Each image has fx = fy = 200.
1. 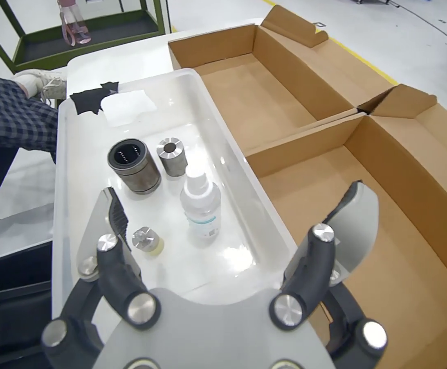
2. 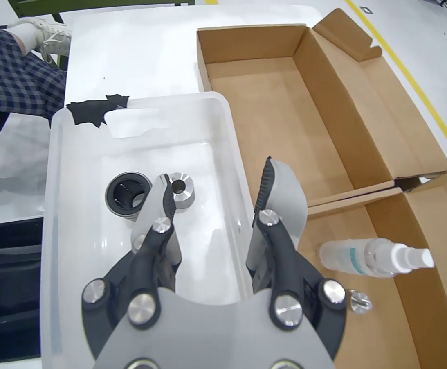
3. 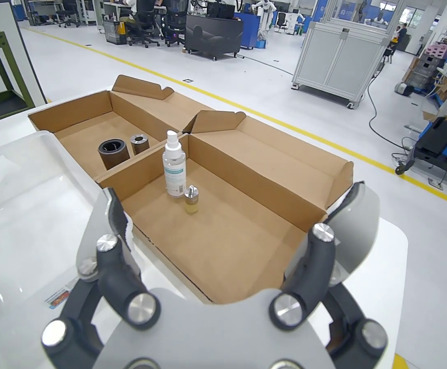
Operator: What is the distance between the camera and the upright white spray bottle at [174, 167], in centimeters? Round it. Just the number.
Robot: 34
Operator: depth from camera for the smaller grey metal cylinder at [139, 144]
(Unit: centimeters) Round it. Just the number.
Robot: 43
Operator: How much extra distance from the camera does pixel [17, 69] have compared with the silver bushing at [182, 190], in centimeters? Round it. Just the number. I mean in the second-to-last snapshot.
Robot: 11
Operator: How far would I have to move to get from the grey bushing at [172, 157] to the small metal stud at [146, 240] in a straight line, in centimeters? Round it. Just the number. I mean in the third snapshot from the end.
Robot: 11
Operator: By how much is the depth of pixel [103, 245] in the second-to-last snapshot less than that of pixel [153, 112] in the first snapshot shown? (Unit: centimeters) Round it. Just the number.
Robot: 6
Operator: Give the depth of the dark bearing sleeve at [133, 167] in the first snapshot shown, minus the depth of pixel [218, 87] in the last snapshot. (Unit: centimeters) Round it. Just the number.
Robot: -232
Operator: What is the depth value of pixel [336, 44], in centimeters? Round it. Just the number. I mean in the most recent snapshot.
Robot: 234
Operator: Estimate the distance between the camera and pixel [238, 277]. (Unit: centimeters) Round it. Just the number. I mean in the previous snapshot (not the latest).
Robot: 26
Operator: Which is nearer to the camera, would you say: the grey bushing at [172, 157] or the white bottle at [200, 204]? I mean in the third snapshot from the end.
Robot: white bottle
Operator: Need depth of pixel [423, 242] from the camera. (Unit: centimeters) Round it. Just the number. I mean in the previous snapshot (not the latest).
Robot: 23
